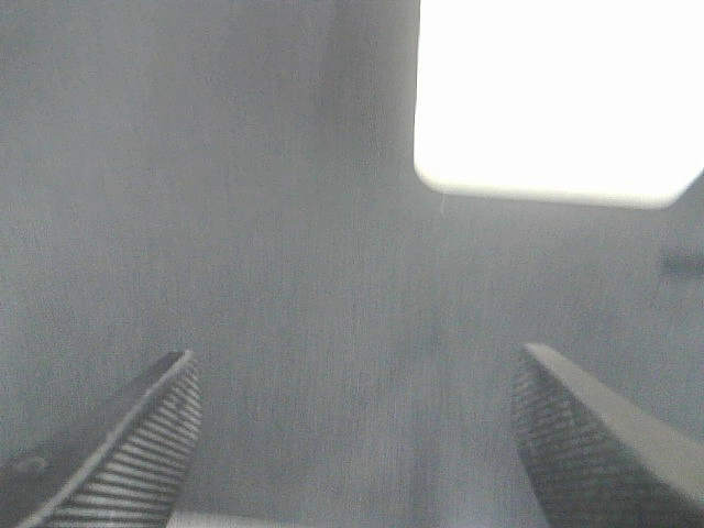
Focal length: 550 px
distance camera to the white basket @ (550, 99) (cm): 34.8
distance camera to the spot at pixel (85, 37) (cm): 60.6
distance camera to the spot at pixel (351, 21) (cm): 62.8
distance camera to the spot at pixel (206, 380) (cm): 37.5
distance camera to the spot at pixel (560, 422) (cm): 9.8
